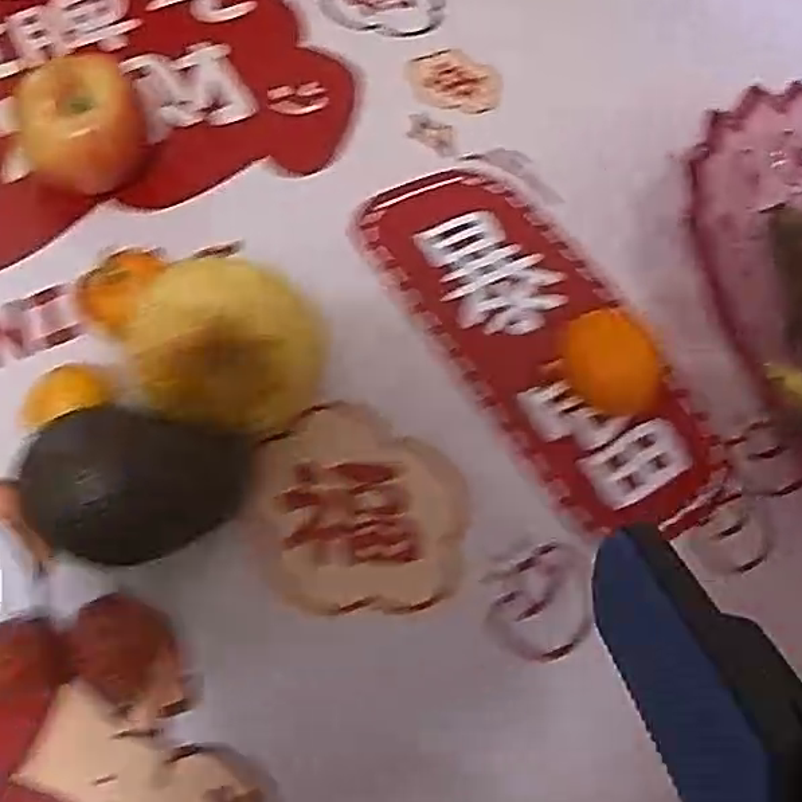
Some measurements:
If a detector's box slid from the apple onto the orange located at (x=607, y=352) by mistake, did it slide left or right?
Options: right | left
right
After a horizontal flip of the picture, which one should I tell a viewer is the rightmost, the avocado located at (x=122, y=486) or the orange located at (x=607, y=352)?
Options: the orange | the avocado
the avocado
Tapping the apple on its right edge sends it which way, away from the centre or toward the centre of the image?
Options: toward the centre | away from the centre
away from the centre
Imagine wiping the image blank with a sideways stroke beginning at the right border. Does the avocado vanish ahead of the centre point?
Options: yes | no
no
